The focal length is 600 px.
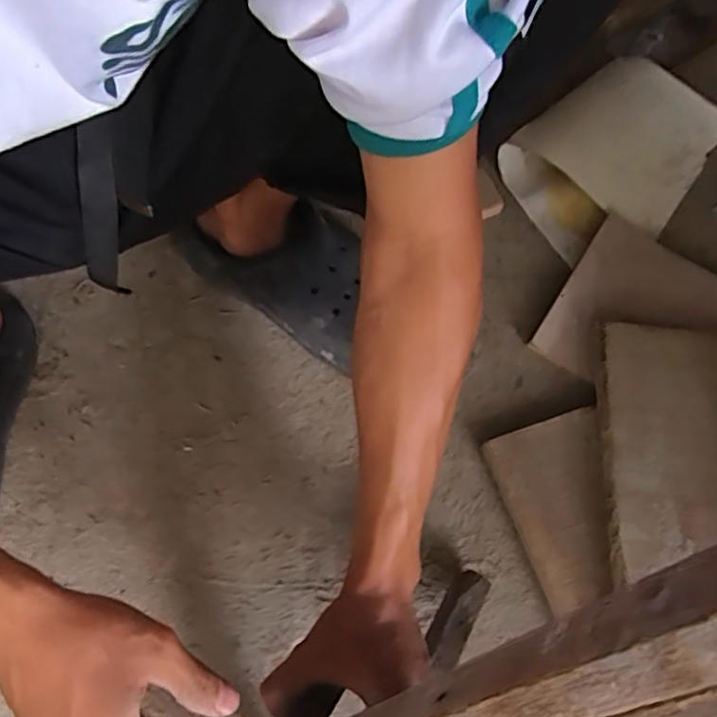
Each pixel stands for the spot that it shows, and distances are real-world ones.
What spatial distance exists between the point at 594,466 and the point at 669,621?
0.390 meters

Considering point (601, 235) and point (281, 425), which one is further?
point (601, 235)

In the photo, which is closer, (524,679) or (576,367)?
(524,679)

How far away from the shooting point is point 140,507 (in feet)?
1.747

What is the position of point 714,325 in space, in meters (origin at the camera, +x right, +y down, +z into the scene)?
(0.351, -0.031, 0.616)

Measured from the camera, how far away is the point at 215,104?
0.381 metres

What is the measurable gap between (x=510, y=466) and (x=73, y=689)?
0.403m

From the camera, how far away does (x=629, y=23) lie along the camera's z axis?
77.9 centimetres

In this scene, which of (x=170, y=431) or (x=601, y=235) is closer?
(x=170, y=431)

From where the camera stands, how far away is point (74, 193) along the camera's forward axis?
40.8cm

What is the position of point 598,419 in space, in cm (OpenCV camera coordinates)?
(22.3, 5.9, 56.7)

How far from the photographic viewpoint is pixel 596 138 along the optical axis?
63.9 centimetres

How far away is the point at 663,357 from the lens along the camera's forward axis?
591 mm

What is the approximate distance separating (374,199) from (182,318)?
1.065 feet

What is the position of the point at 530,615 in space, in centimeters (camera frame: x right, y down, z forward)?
(15.3, 23.1, 52.7)

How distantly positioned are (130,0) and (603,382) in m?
0.489

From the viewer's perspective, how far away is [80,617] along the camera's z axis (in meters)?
0.279

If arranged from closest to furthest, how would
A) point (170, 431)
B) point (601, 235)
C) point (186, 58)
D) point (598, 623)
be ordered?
point (598, 623), point (186, 58), point (170, 431), point (601, 235)

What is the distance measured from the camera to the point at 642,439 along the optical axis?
56.4cm

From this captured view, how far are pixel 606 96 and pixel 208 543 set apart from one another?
60.3cm

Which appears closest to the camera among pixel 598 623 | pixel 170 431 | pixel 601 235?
pixel 598 623

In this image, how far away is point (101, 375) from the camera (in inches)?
22.78

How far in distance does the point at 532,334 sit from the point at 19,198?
0.459 metres
